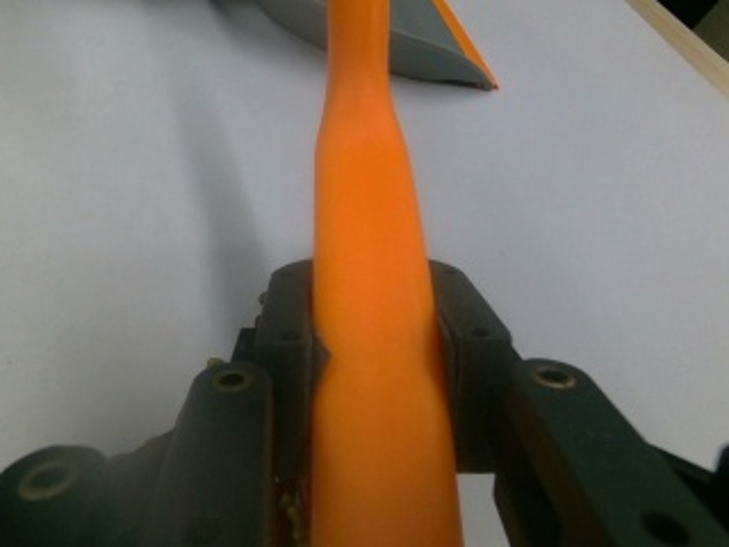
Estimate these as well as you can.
Query: Which object lies further away from the lens, point (527, 203) or point (304, 491)?
Options: point (527, 203) | point (304, 491)
Result: point (527, 203)
Query: Does the handle @ (374, 343) appear deeper in the image than point (60, 292)?
Options: Yes | No
Result: No
Query: farther from camera: point (632, 222) than point (361, 249)?
Options: No | Yes
Result: Yes
Query: From where the camera is, is point (181, 176) the more distant one compared to point (44, 213)?
Options: Yes | No
Result: Yes
Query: Roughly how far is the handle @ (374, 343) from point (44, 213) in the actual scene?
Options: 22.2 centimeters | 14.5 centimeters | 9.5 centimeters
Result: 14.5 centimeters
